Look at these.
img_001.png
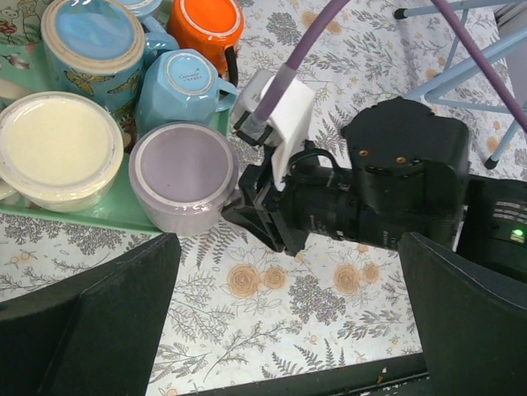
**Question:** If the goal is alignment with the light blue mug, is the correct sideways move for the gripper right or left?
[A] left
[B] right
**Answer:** A

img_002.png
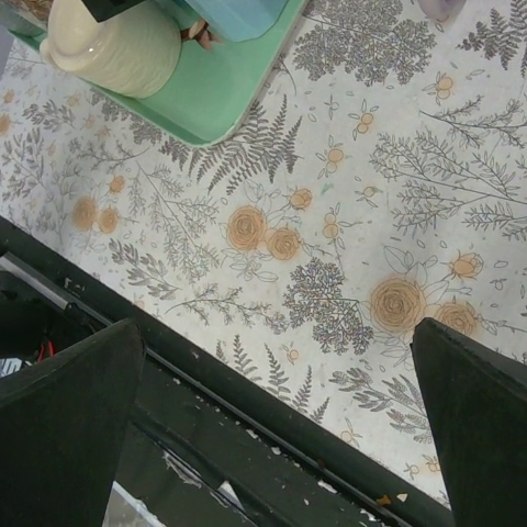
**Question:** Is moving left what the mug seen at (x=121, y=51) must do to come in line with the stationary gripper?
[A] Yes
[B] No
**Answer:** B

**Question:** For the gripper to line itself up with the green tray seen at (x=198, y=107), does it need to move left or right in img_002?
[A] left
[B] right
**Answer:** A

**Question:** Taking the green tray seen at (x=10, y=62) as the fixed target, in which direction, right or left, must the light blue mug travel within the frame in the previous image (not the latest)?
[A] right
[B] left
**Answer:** B

